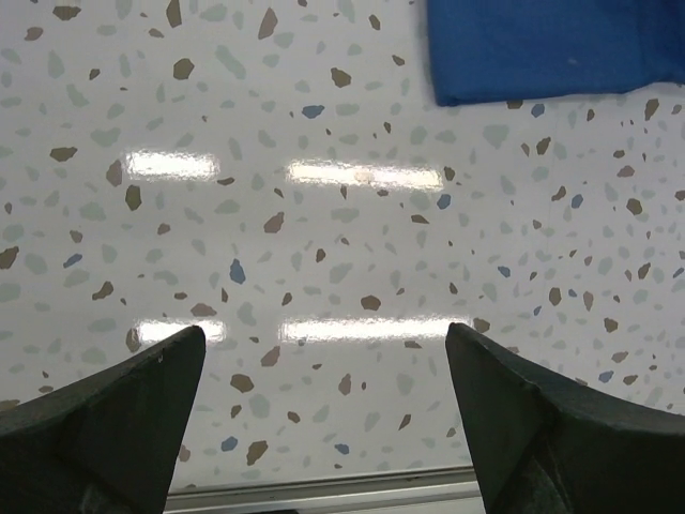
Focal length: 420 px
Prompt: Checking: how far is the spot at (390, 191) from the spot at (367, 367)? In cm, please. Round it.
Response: about 17 cm

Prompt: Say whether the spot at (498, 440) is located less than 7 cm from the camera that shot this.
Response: no

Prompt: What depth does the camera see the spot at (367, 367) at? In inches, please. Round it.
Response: about 16 in

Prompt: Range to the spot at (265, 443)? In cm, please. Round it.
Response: about 38 cm

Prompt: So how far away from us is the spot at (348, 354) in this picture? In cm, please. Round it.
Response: about 39 cm

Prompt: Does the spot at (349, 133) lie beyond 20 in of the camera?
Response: no

